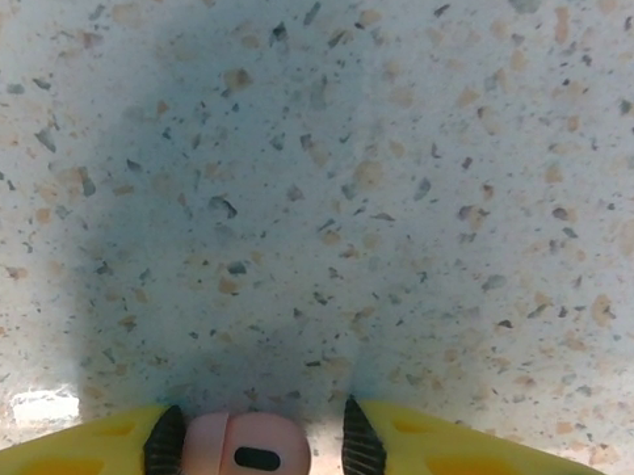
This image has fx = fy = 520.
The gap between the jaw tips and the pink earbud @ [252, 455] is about 0.008 m.
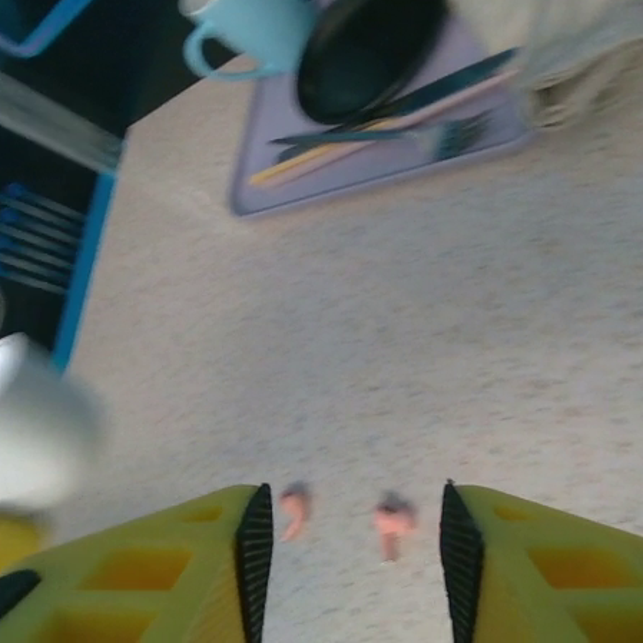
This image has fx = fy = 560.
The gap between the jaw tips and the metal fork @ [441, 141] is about 0.317 m.
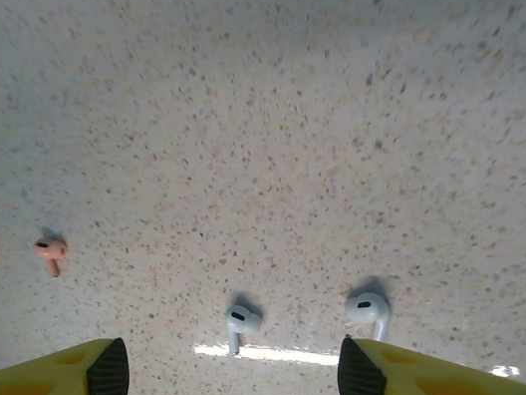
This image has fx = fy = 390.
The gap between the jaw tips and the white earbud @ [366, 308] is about 0.123 m.
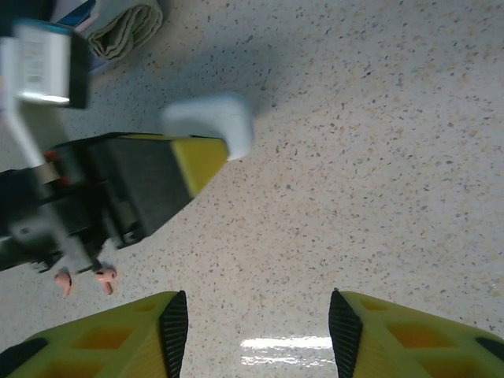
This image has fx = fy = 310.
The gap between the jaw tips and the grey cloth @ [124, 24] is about 0.265 m.
